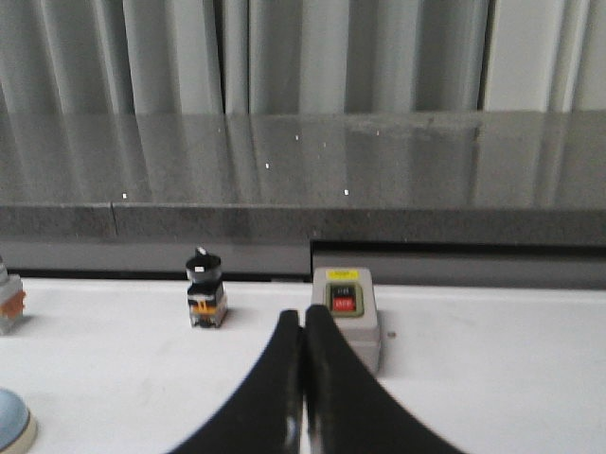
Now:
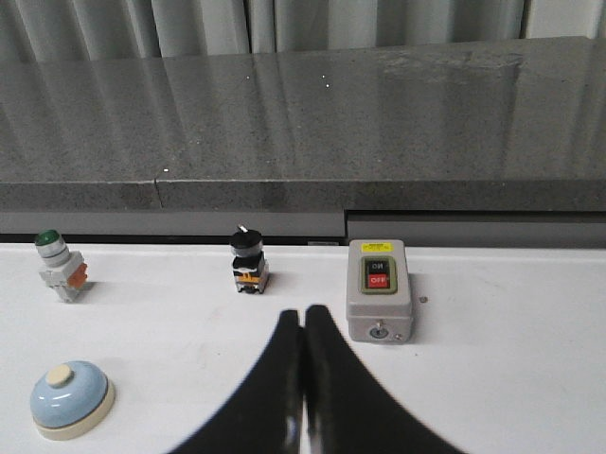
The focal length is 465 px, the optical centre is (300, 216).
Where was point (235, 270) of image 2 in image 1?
[190, 300]
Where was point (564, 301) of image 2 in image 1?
[538, 334]
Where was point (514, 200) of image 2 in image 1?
[481, 233]
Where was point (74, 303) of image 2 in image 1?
[5, 335]
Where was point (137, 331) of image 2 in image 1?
[73, 363]
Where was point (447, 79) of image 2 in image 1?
[411, 136]
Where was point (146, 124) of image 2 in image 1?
[109, 162]
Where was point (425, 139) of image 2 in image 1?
[391, 178]
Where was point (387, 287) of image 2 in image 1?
[353, 310]
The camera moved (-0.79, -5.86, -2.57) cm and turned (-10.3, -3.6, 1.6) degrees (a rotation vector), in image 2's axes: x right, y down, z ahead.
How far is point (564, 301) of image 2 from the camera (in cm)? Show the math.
Match in image 1: (538, 334)
Lens distortion: small
Corrected for the turn = (538, 334) rotated by (10.3, 3.6, -1.6) degrees = (571, 243)
Shift in y = 243 - 301 = -58 px
Pixels from centre = 243 - 216 = 27 px
Depth = (focal length * move down - pixels from centre * move ahead) / shift = (465 * (-5.86) - 27 * (-2.57)) / (-58) = (-2724.9 - (-69.39)) / (-58) = -2655.51 / (-58) = 45.8 cm
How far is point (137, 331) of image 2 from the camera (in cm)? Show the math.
Match in image 1: (73, 363)
Lens distortion: small
Corrected for the turn = (73, 363) rotated by (10.3, 3.6, -1.6) degrees = (119, 278)
Shift in y = 278 - 331 = -53 px
Pixels from centre = 278 - 216 = 62 px
Depth = (focal length * move down - pixels from centre * move ahead) / shift = (465 * (-5.86) - 62 * (-2.57)) / (-53) = (-2724.9 - (-159.34)) / (-53) = -2565.56 / (-53) = 48.4 cm
